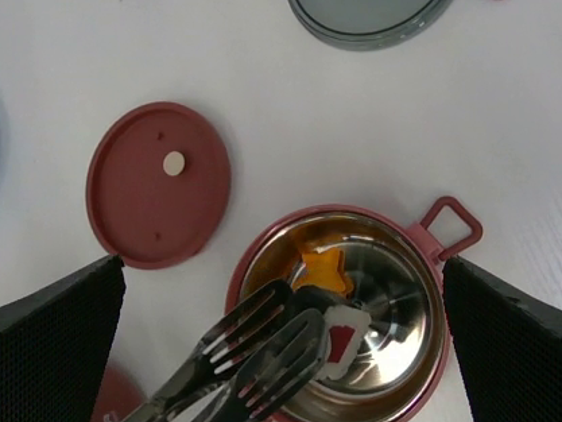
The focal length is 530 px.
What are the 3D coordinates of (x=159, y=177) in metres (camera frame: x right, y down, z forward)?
(-0.106, -0.030, 0.463)

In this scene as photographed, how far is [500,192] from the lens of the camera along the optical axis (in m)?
0.360

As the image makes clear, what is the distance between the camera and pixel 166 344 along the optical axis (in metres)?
0.443

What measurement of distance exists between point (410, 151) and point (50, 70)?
1.228 ft

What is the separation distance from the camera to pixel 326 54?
0.421 m

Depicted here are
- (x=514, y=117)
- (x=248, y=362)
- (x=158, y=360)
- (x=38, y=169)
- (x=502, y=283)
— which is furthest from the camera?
(x=38, y=169)

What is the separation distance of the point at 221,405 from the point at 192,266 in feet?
0.703

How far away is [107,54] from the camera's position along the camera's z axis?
20.00 inches

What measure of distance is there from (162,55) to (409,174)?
0.253m

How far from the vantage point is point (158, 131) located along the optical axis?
46.8cm

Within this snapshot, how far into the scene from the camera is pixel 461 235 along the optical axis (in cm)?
36.6

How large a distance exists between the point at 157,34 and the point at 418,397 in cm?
38.1

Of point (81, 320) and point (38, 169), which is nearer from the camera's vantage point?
point (81, 320)

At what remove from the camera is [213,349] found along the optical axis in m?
0.249

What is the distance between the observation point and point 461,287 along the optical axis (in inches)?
5.29

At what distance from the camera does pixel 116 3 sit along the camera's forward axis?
20.17 inches

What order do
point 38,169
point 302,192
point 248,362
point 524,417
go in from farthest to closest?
point 38,169
point 302,192
point 248,362
point 524,417

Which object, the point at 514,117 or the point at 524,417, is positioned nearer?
the point at 524,417

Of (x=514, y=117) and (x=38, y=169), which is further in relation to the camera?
(x=38, y=169)

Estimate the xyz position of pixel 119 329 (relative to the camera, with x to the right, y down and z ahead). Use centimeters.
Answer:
(-13.9, 10.2, 46.2)

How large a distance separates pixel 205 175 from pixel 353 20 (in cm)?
17.3

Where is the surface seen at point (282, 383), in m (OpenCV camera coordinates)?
(0.001, 0.079, 0.246)
